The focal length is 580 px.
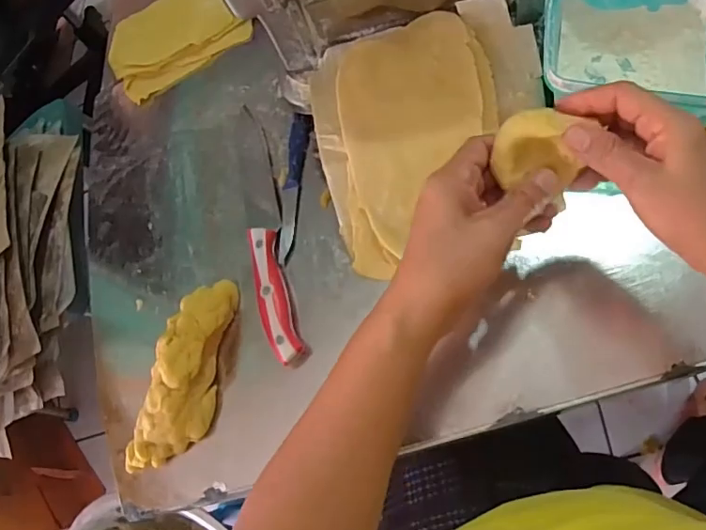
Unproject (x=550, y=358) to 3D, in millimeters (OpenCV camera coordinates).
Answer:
(145, 68, 403)

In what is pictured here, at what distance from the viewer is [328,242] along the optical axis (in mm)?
470

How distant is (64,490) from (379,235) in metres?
1.140

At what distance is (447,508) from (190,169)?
38.9cm

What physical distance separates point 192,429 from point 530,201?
311 mm

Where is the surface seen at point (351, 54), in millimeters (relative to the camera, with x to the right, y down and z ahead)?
(-10, -164, 435)

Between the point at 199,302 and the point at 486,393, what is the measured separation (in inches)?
9.33

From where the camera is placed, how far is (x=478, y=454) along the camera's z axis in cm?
48.1

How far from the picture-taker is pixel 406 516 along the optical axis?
0.480 meters

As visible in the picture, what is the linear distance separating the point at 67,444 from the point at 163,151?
0.951 meters

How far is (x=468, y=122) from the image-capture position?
408 mm

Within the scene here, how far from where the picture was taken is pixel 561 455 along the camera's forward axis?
1.687 ft

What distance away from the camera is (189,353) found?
0.431 metres

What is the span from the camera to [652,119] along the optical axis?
261 millimetres

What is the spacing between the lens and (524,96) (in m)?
0.411

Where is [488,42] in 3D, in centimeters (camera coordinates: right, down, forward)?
(9.3, -17.3, 41.4)

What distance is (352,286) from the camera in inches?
17.88
